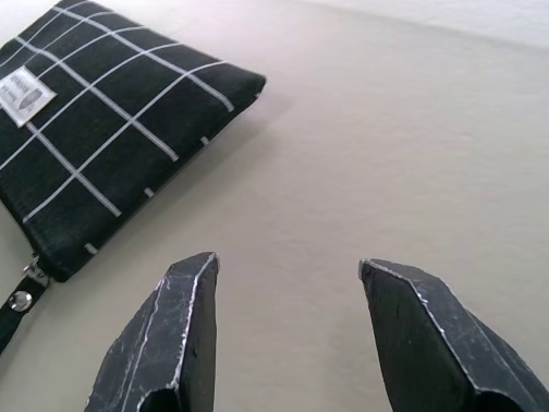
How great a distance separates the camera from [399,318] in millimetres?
79

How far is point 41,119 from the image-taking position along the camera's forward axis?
216 millimetres

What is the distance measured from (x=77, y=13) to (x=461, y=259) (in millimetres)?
269

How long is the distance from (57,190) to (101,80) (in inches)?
2.59

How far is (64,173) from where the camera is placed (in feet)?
0.626

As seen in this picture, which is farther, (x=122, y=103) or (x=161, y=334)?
(x=122, y=103)

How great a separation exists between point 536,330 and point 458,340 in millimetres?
71

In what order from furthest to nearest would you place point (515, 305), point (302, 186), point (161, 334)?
point (302, 186) → point (515, 305) → point (161, 334)

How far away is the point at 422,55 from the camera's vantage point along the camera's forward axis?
192mm

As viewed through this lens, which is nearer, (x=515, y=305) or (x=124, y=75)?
(x=515, y=305)

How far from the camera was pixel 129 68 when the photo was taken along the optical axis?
0.714 ft

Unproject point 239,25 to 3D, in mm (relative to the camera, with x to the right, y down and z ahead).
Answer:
(-20, -100, 241)

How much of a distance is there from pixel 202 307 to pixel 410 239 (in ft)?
0.298

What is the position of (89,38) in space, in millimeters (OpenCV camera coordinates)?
(-107, -97, 248)

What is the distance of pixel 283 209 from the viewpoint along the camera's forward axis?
0.539 feet

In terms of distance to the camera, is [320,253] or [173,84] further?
[173,84]

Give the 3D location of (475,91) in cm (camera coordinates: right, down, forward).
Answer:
(8.0, -4.6, 17.5)

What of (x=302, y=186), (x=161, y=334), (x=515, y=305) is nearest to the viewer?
(x=161, y=334)

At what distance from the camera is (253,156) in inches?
7.19

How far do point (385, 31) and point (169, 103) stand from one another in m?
0.107

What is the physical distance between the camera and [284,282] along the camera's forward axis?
0.144 meters

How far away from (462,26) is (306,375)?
170 millimetres

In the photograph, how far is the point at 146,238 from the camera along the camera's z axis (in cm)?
17.7
